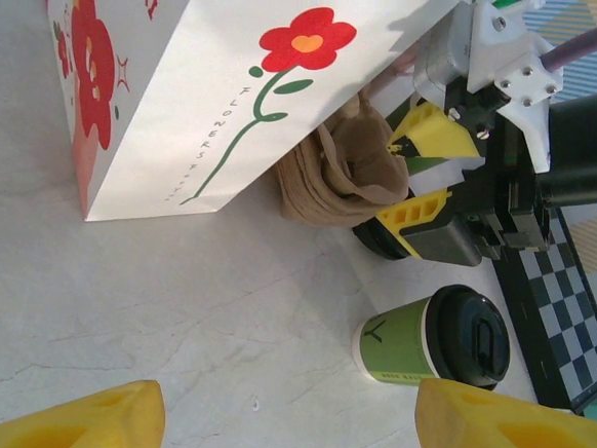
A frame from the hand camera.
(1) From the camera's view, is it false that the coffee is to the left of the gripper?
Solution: yes
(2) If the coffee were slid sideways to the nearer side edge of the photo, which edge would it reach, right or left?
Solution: right
